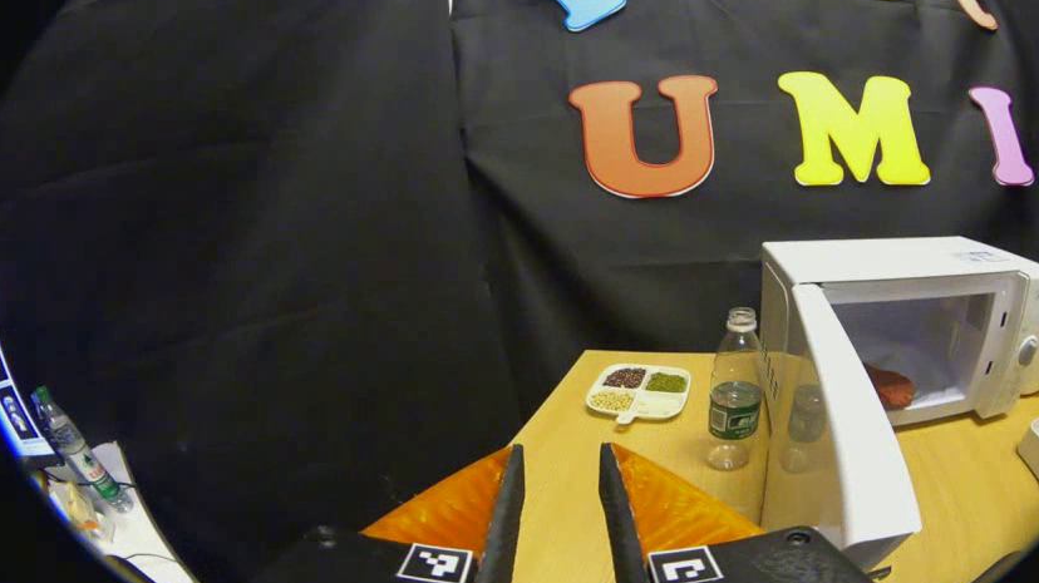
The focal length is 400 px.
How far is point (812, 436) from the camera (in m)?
0.170
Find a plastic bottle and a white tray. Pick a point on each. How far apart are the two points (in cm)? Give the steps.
Plastic bottle: pixel (737, 372), depth ≈ 36.1 cm
White tray: pixel (654, 404), depth ≈ 53.2 cm
Difference in the image plane ≈ 10.7 cm
Depth difference = 53.2 - 36.1 = 17.1 cm
Straight-line distance = √(difference in the image plane² + depth difference²) = √(10.7² + 17.1²) = 20.2 cm
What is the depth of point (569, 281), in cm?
82.8
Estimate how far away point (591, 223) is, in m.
0.790
